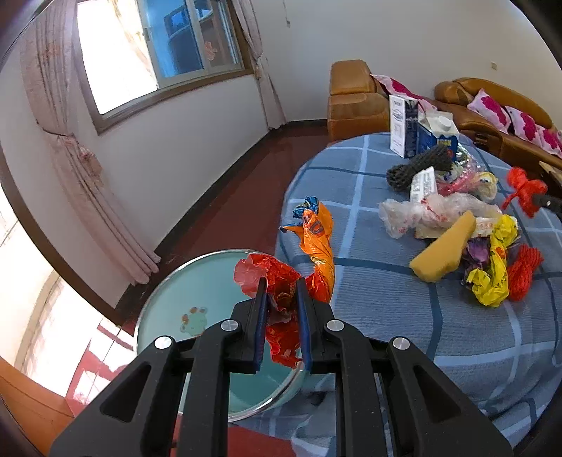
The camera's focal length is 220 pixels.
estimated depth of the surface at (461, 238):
0.16 m.
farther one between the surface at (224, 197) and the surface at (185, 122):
The surface at (224, 197).
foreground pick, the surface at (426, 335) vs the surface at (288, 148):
The surface at (426, 335).
